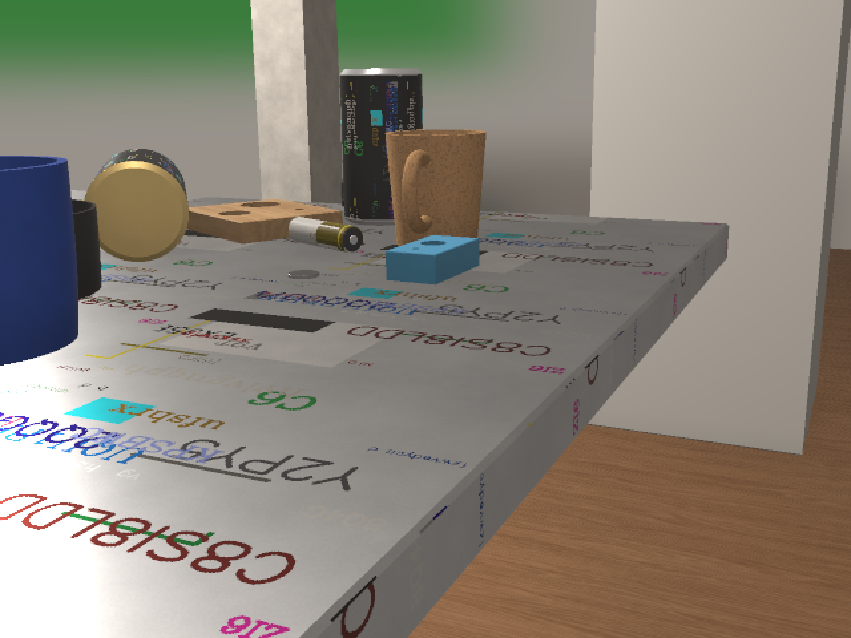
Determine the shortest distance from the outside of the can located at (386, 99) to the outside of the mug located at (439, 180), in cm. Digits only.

5.1

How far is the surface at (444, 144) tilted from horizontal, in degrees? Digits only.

85

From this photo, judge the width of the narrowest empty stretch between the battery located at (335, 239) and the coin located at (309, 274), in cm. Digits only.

6.2

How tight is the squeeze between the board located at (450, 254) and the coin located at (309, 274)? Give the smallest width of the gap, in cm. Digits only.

4.3

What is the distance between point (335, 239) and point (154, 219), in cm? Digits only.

11.9

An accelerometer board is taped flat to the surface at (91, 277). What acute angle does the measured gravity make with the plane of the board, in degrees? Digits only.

3

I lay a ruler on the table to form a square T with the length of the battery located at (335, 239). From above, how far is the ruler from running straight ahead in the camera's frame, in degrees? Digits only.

48

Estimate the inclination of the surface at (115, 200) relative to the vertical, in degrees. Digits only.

0

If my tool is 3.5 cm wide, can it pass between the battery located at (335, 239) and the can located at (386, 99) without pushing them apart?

Yes.

